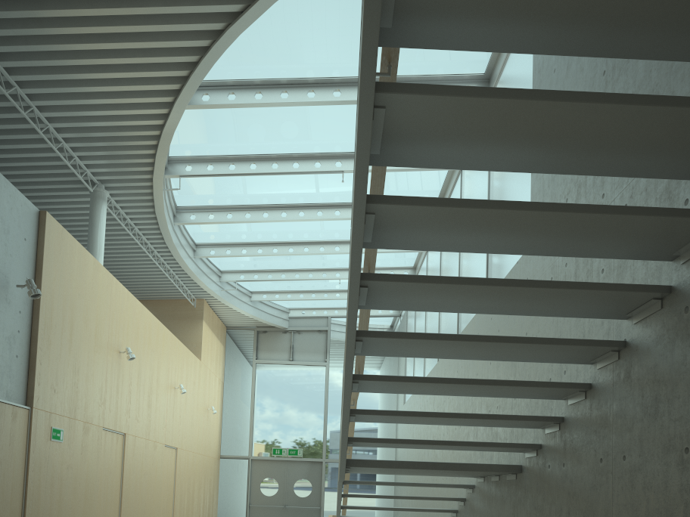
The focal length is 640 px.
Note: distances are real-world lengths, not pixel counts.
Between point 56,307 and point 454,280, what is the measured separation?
5.43 meters

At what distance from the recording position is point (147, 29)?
647 centimetres

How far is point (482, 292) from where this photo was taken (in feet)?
10.8

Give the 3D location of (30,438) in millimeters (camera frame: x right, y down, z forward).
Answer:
(-3193, 1768, 6305)

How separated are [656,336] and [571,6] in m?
1.75

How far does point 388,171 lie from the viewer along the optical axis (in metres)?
9.85

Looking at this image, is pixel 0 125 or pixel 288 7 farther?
pixel 0 125

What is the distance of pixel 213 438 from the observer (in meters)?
15.6

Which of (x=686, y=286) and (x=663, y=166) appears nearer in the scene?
(x=663, y=166)

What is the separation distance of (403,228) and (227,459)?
1488cm

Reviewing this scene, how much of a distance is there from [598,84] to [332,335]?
13.6m

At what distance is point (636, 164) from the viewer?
274cm

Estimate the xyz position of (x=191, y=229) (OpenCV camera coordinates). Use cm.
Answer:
(-278, -49, 1226)

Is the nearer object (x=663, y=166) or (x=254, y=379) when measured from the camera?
(x=663, y=166)

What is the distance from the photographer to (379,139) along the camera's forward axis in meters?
2.64

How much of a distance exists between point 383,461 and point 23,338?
3881 mm

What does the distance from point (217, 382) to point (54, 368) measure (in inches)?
373

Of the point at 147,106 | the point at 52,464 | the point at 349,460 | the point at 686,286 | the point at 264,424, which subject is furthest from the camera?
the point at 264,424

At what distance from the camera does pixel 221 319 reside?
55.4 ft

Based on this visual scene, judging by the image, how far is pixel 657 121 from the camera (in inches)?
97.2

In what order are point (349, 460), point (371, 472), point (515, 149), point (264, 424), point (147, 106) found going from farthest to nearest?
point (264, 424)
point (147, 106)
point (371, 472)
point (349, 460)
point (515, 149)

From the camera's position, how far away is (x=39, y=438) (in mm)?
6495

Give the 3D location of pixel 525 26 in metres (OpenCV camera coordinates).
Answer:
(0.57, -0.70, 2.32)
